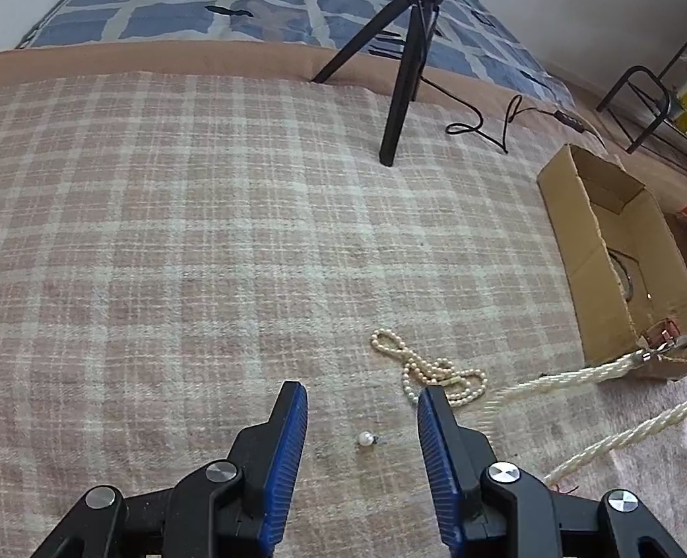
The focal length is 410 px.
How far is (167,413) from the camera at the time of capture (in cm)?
20.7

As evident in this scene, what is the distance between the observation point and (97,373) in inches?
8.07

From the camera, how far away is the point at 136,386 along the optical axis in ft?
0.687

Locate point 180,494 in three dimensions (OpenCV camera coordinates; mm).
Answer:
(-33, 43, 69)

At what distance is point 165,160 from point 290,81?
0.175 metres

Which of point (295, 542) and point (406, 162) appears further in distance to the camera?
point (406, 162)

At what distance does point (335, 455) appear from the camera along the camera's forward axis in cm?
22.4

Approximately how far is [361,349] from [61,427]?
0.648ft

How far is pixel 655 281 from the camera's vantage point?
397mm

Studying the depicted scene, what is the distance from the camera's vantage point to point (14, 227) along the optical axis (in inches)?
9.03

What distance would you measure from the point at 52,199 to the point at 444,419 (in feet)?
1.015

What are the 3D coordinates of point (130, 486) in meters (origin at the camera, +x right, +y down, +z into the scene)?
(-0.118, 0.112, 0.179)

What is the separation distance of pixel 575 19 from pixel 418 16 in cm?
183.1

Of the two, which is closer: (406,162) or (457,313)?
(457,313)

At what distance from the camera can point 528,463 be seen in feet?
0.824

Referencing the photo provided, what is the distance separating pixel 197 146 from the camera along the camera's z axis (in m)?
0.317

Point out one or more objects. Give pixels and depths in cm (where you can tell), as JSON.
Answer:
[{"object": "cardboard box", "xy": [577, 246], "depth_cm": 35.4}, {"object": "black tripod", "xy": [412, 61], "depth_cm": 32.9}, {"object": "thin pearl necklace", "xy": [428, 368]}, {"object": "single pearl earring", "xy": [365, 438], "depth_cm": 23.1}]

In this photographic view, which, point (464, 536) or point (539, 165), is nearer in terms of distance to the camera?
point (464, 536)
